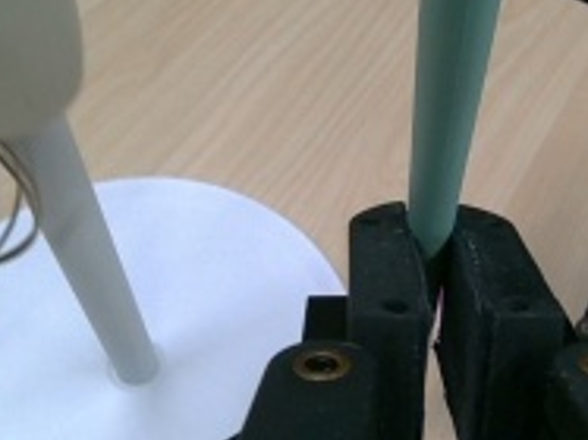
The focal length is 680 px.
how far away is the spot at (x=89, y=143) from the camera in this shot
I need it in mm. around 405 mm
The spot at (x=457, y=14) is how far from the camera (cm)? around 7.1 cm
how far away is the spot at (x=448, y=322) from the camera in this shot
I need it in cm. around 10.6 cm
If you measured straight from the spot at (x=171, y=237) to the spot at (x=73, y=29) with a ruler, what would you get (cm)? around 23.9 cm
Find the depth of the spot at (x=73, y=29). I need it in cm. around 12.5 cm
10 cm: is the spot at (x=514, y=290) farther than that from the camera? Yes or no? no
